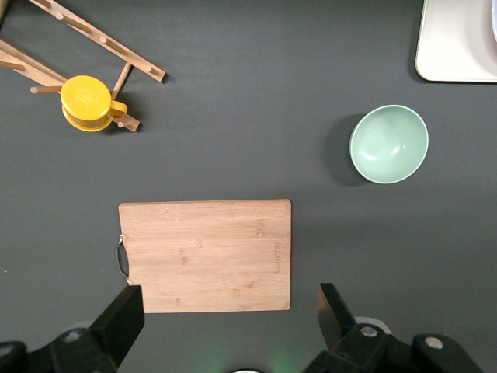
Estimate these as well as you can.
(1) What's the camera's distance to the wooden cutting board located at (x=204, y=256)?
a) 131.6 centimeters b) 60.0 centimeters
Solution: b
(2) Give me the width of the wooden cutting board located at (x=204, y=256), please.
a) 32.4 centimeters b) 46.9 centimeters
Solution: a
